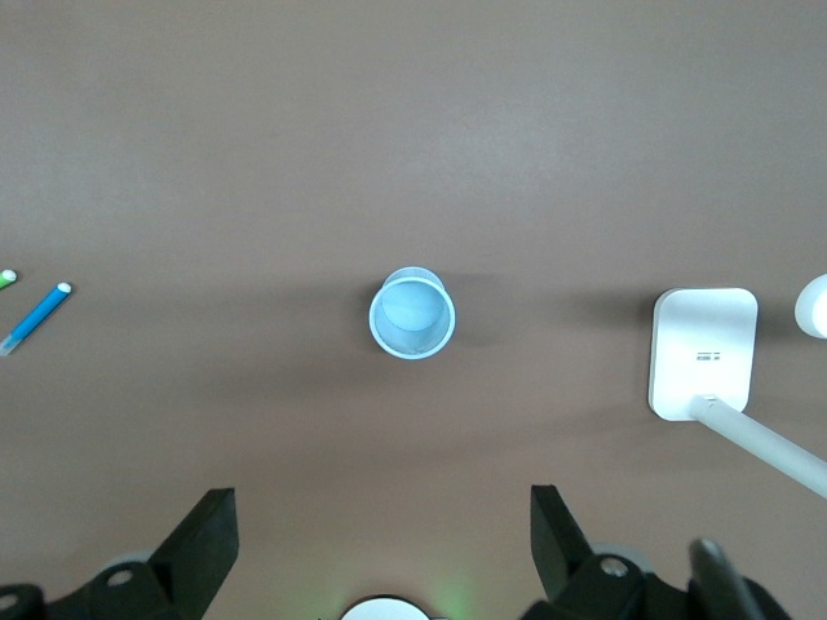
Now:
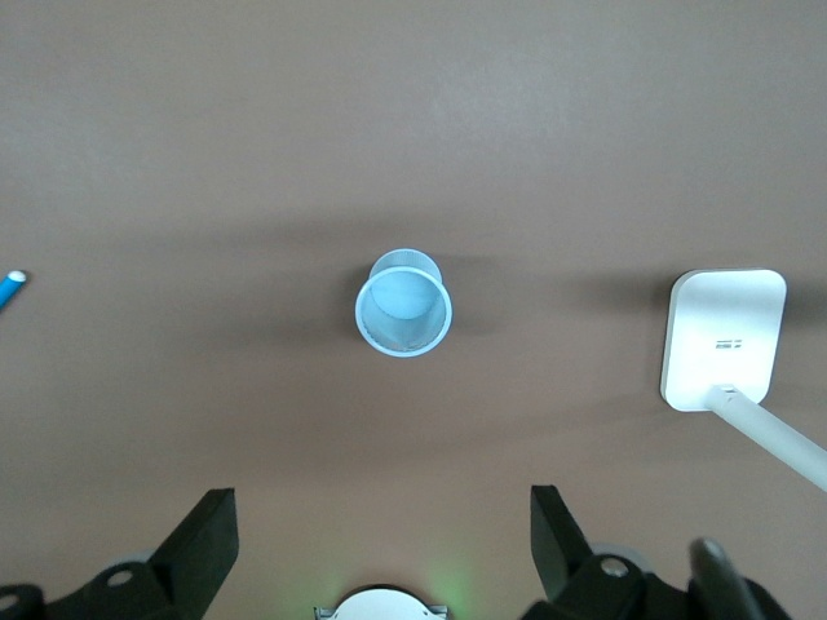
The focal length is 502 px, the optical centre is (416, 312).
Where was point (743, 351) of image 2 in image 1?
[722, 363]
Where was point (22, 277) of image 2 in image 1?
[68, 288]
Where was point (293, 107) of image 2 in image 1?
[318, 142]
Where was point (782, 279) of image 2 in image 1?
[753, 297]
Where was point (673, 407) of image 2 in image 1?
[661, 417]
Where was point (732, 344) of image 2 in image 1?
[711, 356]
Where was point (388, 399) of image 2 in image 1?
[395, 407]
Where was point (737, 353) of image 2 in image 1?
[716, 365]
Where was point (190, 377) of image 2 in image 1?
[213, 384]
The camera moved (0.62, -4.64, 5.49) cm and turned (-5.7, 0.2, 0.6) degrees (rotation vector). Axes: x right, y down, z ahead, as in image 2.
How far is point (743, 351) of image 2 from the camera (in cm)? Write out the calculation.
Match in image 1: (722, 363)
Lens distortion: small
With the camera's turn undone = (722, 363) rotated by (5.7, -0.2, -0.6) degrees = (718, 310)
Parallax in y = 310 − 351 = -41 px
Pixels from centre = 310 − 312 = -2 px
Depth = (focal length × move down − pixels from centre × move ahead) / parallax = (502 × (-4.64) − (-2) × 5.49) / (-41) = (-2329.28 − (-10.98)) / (-41) = -2318.3 / (-41) = 56.5 cm
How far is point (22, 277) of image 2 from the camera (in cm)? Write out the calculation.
Match in image 1: (68, 288)
Lens distortion: small
With the camera's turn undone = (68, 288) rotated by (5.7, -0.2, -0.6) degrees = (62, 241)
Parallax in x = 62 − 22 = 40 px
Pixels from centre = 62 − 416 = -354 px
Depth = (focal length × move right − pixels from centre × move ahead) / parallax = (502 × 0.62 − (-354) × 5.49) / 40 = (311.24 − (-1943.46)) / 40 = 2254.7 / 40 = 56.4 cm
